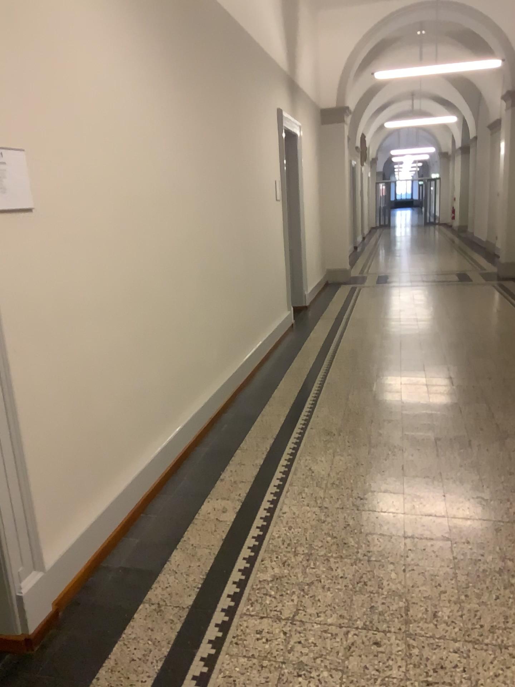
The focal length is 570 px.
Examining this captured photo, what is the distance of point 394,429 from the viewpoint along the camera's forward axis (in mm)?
3758

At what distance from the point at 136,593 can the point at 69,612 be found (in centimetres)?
26

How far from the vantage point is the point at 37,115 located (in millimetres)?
2150

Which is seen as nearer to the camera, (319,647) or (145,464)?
(319,647)

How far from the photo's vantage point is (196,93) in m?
3.87

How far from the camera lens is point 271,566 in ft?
7.90

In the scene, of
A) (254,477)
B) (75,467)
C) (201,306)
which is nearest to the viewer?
(75,467)

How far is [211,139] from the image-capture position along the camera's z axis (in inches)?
166

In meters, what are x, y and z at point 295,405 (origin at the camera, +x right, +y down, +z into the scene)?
(0.29, 0.52, 4.28)

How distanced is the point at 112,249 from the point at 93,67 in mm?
812

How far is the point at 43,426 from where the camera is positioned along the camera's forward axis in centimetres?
216

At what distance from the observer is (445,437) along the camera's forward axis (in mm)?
3590

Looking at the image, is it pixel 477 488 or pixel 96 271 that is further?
pixel 477 488

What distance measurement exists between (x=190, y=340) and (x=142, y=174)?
3.83 ft

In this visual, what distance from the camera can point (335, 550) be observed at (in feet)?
8.17

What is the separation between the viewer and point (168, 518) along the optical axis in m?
2.81

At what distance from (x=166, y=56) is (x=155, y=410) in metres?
2.08

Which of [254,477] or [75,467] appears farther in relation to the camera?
[254,477]

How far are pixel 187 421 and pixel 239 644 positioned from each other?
1767 millimetres

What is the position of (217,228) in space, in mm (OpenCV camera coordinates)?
(-296, -817, 4297)

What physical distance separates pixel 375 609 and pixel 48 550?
1.28m

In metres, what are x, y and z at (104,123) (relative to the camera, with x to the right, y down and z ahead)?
(-0.71, -0.99, 2.64)

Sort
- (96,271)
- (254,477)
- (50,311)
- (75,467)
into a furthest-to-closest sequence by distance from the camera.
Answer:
(254,477) > (96,271) > (75,467) > (50,311)
